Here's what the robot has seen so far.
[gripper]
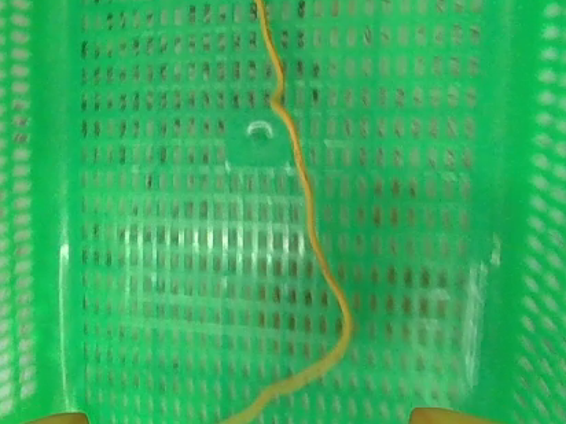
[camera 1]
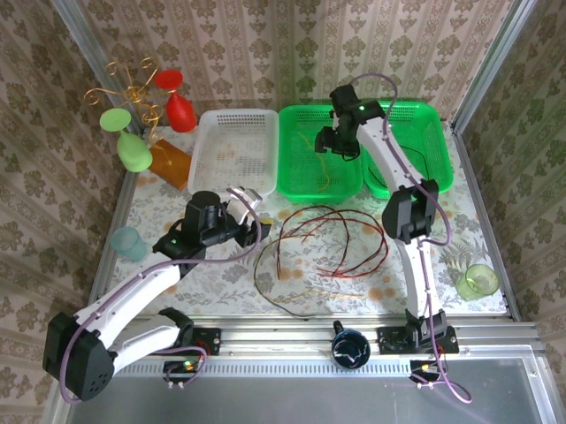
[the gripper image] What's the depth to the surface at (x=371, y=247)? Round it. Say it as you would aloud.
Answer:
Twenty-two centimetres
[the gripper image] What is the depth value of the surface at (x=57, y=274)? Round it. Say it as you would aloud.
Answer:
Twenty-five centimetres
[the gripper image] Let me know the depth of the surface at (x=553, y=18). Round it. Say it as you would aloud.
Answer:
Nineteen centimetres
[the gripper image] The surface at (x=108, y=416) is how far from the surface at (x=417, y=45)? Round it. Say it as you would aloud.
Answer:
Twenty-one centimetres
